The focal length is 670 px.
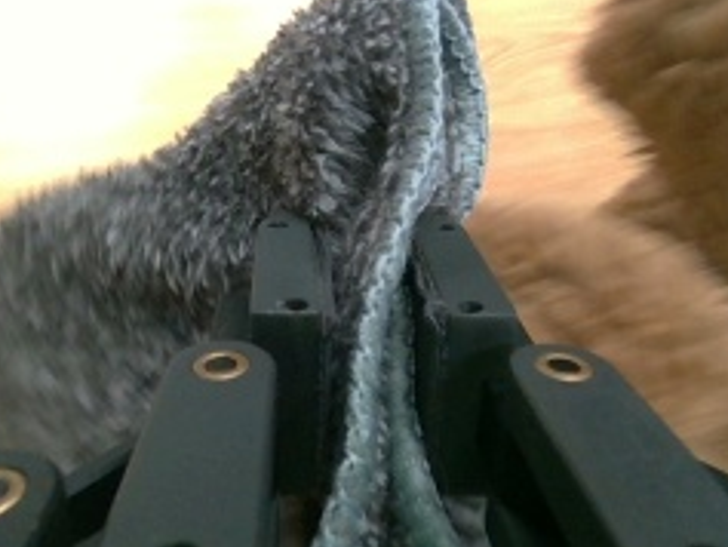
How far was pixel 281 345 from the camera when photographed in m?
0.084

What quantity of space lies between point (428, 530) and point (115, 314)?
8.1cm

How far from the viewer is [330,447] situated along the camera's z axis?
8.9cm

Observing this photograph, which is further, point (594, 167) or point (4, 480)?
point (594, 167)

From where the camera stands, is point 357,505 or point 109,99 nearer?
point 357,505

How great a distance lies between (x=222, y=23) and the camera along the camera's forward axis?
1.103ft

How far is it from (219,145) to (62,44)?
196 millimetres

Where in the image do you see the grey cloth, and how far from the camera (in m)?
(170,259), 0.131 m

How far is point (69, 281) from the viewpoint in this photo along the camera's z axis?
13.9 centimetres

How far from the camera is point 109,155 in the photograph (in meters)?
0.261

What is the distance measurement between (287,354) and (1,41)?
0.875 ft

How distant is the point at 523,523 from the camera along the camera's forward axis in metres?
0.076

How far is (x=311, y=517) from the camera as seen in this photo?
0.281 ft

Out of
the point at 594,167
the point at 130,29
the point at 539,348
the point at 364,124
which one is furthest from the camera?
the point at 594,167

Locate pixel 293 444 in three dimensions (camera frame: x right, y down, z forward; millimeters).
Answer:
(-9, 22, 86)

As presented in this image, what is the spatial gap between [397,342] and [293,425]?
2.1cm

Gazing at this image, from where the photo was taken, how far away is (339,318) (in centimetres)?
9.6

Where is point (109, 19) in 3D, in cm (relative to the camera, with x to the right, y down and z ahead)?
(-12.2, -12.1, 30.9)
